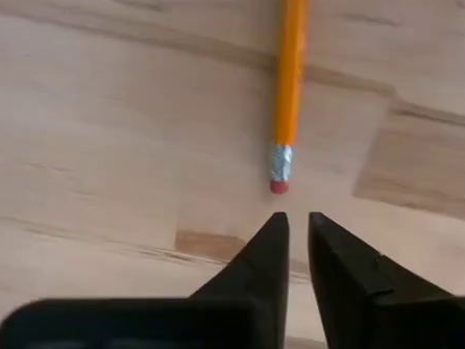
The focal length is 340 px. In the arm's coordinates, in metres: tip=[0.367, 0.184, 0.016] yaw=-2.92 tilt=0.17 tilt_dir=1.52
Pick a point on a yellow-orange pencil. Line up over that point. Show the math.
Yellow-orange pencil: pixel (280, 155)
Going straight down, the gripper lands at: (301, 187)
Offset right in the picture ≈ -0.008 m
Offset up in the picture ≈ 0.014 m
Picture right, in the arm's axes = (cos(yaw), sin(yaw)) = (cos(-2.92), sin(-2.92)) = (-0.976, -0.220)
Picture up, in the arm's axes = (-sin(yaw), cos(yaw)) = (0.220, -0.976)
Move = offset right × picture right + offset up × picture up = -0.008 × (-0.976, -0.220) + 0.014 × (0.220, -0.976) = (0.011, -0.012) m
Target = tip + move = (0.367, 0.184) + (0.011, -0.012) = (0.378, 0.172) m
Distance to move = √(0.011² + (-0.012)²) = 0.016 m
Already lined up (within 0.02 m)? 0.016 < 0.02, so yes
